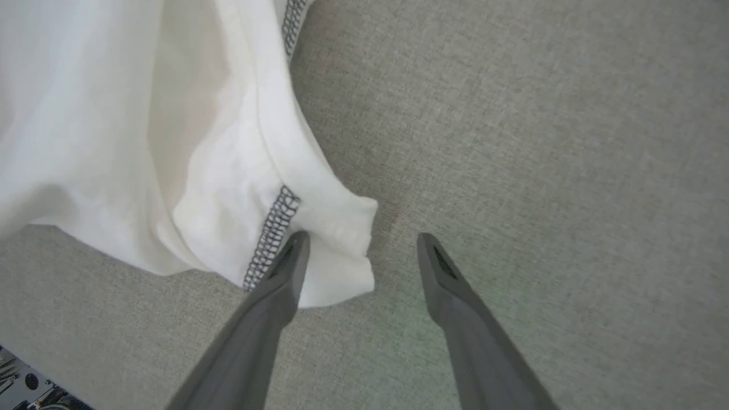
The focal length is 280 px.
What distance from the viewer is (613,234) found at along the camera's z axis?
0.385ft

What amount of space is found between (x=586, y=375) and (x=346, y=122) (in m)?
0.152

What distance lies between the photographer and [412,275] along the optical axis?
0.119 m

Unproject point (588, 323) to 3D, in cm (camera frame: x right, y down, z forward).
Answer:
(9.8, 5.2, 11.7)

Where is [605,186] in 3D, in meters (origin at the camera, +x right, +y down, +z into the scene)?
(0.105, -0.007, 0.118)

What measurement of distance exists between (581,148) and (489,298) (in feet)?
0.248

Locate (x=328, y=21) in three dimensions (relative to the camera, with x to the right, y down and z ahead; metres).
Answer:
(-0.015, -0.079, 0.120)

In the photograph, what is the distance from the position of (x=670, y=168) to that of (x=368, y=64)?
0.142m

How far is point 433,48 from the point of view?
4.72 inches

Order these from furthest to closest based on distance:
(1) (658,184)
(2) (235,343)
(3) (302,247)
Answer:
1. (1) (658,184)
2. (3) (302,247)
3. (2) (235,343)

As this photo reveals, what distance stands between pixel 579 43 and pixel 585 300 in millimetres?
113

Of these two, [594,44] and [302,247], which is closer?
[302,247]

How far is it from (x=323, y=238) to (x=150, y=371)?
0.377 feet

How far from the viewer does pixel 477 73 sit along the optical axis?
0.119m

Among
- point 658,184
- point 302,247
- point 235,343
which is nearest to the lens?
point 235,343

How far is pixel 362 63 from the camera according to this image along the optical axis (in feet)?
0.392

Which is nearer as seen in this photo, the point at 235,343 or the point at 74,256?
the point at 235,343

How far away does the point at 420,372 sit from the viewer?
12.1 cm

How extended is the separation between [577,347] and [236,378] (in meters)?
0.136

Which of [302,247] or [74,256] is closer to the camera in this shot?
[302,247]

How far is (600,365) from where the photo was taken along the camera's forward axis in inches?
4.64

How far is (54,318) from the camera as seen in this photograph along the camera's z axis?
0.435 feet

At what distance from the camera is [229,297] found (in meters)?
0.124
